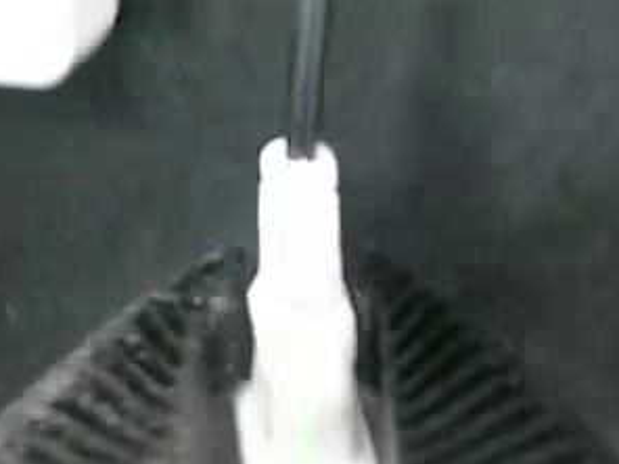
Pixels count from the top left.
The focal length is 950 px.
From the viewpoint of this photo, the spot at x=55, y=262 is 0.136 m away.
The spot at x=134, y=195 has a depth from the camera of 0.129 m.
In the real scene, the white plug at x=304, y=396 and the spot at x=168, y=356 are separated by 0.019 m, point to point.
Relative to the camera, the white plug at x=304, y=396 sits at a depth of 0.117 m.
